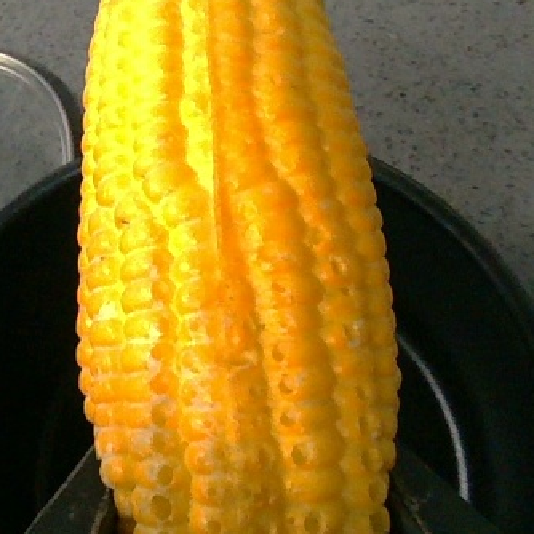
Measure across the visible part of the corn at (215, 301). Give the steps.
True span ≈ 4.2 cm
Edges: (77, 301), (392, 301)
Span in pixels = 392 - 77 = 315 px
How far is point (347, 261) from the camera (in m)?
0.079
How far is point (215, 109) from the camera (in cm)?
8.4
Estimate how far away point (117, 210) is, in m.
0.085
